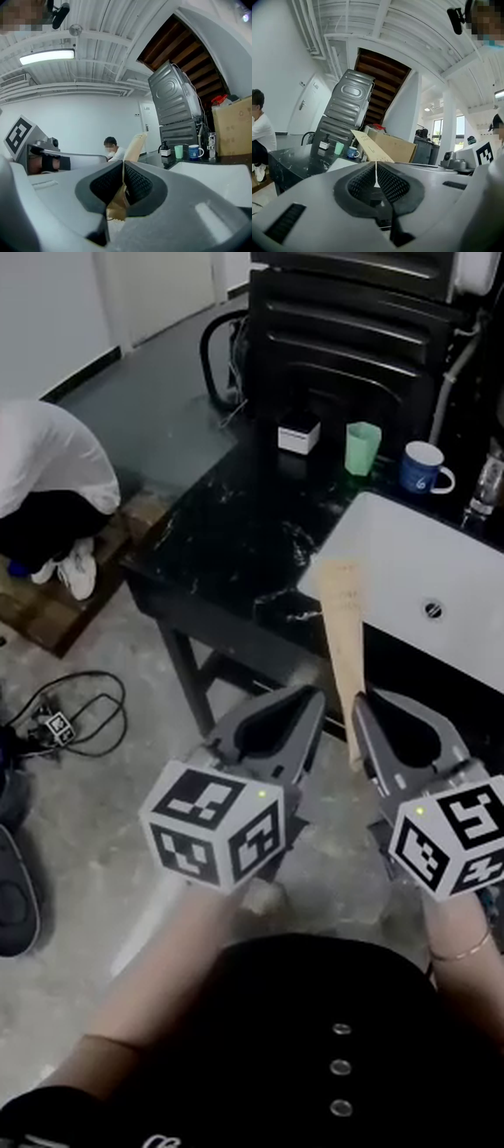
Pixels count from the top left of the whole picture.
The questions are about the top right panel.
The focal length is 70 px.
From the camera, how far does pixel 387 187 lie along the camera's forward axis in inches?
2.91

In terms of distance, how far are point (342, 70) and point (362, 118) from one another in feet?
6.390

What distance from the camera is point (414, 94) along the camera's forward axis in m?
1.293

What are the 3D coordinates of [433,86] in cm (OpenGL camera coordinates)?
(282.1, 196.5, -299.0)

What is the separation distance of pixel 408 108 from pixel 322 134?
4.894ft

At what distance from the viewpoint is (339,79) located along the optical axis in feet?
7.076

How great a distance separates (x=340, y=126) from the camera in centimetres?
89.5

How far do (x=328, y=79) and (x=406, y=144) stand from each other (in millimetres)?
3328

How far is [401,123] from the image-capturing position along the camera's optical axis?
1.437 m

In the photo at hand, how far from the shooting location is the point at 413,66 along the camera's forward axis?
3.882ft

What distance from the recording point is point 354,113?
0.955 m

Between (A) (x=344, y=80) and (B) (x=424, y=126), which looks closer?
(A) (x=344, y=80)

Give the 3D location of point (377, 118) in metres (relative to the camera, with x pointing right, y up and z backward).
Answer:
(-0.008, 0.270, -2.608)

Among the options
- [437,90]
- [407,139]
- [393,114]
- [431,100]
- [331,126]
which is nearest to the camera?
[331,126]

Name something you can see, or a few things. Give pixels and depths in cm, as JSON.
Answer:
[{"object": "packet", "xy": [368, 146], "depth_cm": 16.7}]

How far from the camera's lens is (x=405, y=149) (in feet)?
2.631

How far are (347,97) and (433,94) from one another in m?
4.696

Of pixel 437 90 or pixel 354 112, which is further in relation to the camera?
pixel 437 90
